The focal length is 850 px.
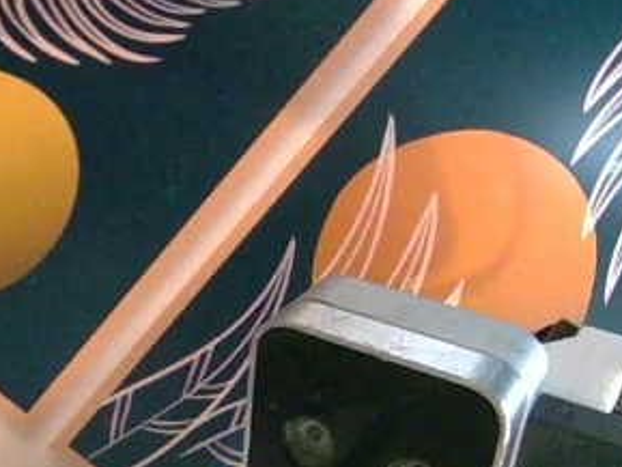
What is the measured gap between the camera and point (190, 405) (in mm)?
676

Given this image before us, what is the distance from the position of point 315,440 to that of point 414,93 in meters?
0.566

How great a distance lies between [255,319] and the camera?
0.679 meters

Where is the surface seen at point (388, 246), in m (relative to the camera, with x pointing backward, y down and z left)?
(-0.694, 0.011, -0.059)

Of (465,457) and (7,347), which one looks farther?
(7,347)

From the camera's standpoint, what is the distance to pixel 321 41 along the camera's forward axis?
2.188 feet

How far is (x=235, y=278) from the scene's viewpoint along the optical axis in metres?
0.673

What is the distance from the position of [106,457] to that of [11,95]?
11.63 inches

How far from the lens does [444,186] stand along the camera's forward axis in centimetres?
69.7

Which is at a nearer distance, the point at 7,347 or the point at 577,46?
the point at 7,347

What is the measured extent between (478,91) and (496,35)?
0.139 feet

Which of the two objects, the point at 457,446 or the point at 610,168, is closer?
the point at 457,446

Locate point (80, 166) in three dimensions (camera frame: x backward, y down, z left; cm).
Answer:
(-64.1, -5.2, 17.6)

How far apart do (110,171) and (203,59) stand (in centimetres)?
10.9

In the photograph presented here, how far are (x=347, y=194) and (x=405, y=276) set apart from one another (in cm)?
8.1

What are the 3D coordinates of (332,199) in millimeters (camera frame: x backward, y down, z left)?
(-681, -26, -15)

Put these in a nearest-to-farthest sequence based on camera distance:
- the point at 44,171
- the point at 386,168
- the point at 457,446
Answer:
the point at 457,446 < the point at 44,171 < the point at 386,168

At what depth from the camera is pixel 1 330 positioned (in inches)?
25.19

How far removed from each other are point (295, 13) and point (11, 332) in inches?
12.87

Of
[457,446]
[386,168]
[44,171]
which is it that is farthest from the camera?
[386,168]

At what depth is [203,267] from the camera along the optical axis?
2.188 ft

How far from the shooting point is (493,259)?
71.1 cm

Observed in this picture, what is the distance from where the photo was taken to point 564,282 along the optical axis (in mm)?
724
